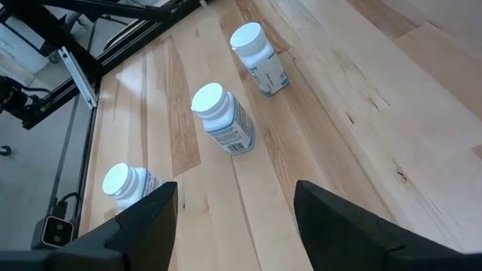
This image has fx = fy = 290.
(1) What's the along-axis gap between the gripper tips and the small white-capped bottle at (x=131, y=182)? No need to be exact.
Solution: roughly 194 millimetres
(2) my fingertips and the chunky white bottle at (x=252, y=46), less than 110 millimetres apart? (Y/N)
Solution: N
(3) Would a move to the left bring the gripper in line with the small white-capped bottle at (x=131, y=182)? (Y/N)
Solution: Y
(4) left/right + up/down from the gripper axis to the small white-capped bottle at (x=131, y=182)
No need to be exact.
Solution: left by 100 millimetres, down by 97 millimetres
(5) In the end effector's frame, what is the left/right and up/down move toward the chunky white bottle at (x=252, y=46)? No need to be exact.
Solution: right by 38 millimetres, up by 47 millimetres
